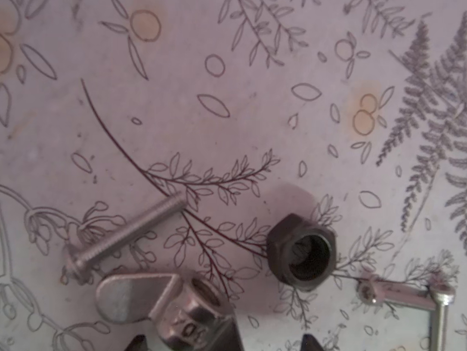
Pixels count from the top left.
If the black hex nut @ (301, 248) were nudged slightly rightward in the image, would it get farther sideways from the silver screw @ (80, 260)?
yes

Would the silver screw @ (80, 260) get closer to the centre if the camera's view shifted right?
no

